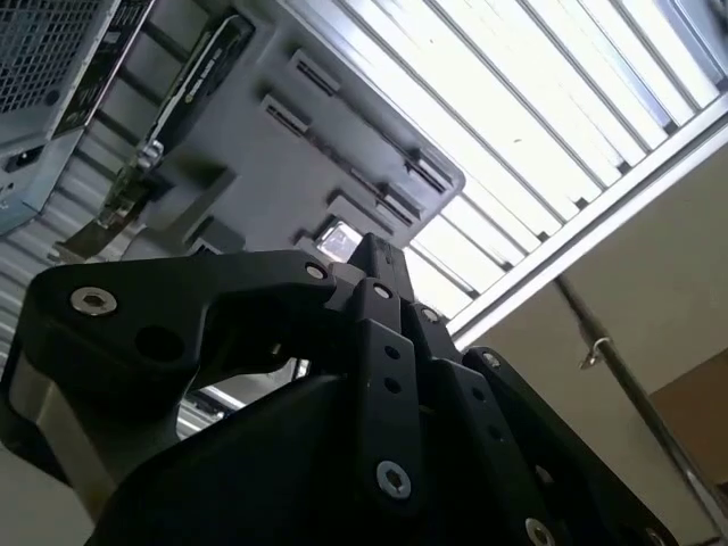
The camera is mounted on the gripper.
**At what distance from the camera does the spot at pixel (410, 424) appear in cm?**
around 7.4 cm

**Does the camera see the spot at pixel (456, 241) at a greater distance than the spot at pixel (185, 302)? (yes/no)**
yes

**Measured from the camera, is the spot at pixel (315, 110) farther than the spot at pixel (156, 274)? (yes/no)**
yes

**Does the spot at pixel (626, 154) appear closer to the camera than the spot at pixel (58, 407) in this picture? (yes/no)**
no

**I want to know how far the spot at pixel (410, 424) is from the spot at pixel (156, 274). Use cm.**
around 5.3 cm

